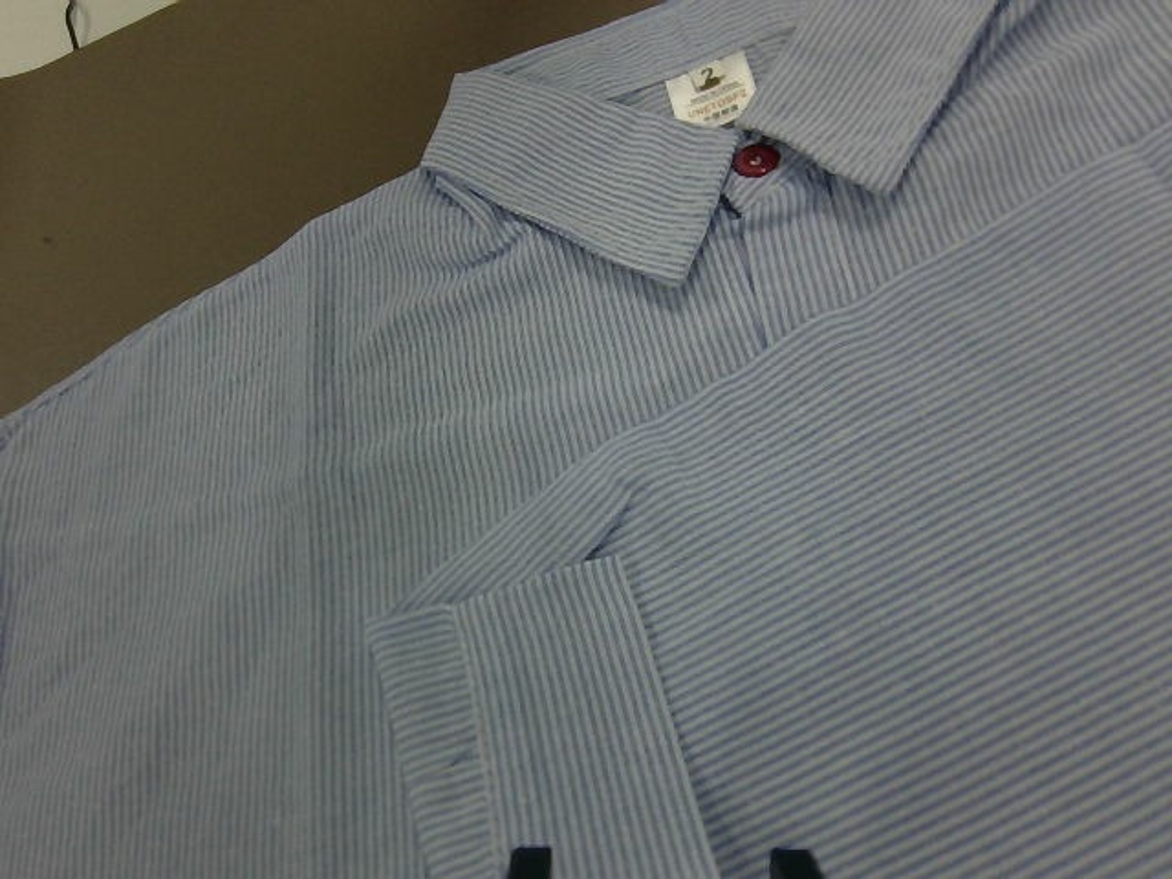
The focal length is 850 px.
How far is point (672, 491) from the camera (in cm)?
20.8
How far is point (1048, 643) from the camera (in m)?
0.169
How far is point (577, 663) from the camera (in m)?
0.196
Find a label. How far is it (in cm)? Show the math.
Location: (709, 96)
Endpoints: (674, 109), (753, 79)
Apparent span = sqrt((753 - 674)^2 + (109 - 79)^2) = 85 px
Actual span: about 2.5 cm
Depth = focal length * actual span / apparent span = 850 * 2.5 / 85 = 25.0 cm
